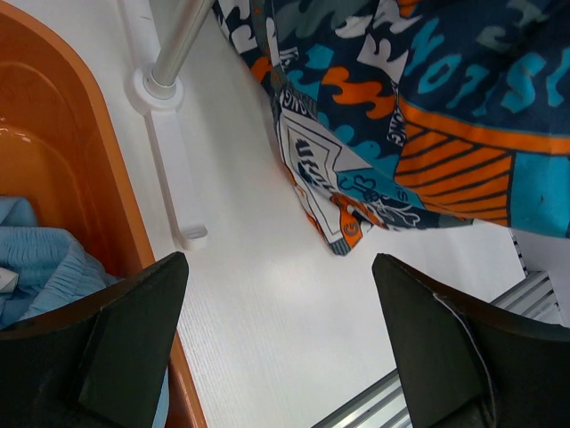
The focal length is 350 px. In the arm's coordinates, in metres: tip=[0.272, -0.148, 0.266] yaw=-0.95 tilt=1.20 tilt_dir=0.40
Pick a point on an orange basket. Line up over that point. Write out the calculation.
Orange basket: at (60, 153)
Spot straight below the gripper: (164, 291)
Error right in the picture ≈ -0.113 m
Error up in the picture ≈ 0.120 m
Picture right, in the arm's axes = (cos(yaw), sin(yaw)) = (cos(-0.95), sin(-0.95)) = (0.582, -0.813)
Picture up, in the arm's axes = (-sin(yaw), cos(yaw)) = (0.813, 0.582)
Move = error right × picture right + error up × picture up = -0.113 × (0.582, -0.813) + 0.120 × (0.813, 0.582) = (0.032, 0.162) m
Goal = tip + move = (0.272, -0.148) + (0.032, 0.162) = (0.304, 0.014) m
Length of the move = √(0.032² + 0.162²) = 0.165 m
Lined up already (within 0.02 m)? 0.165 ≥ 0.02, so no
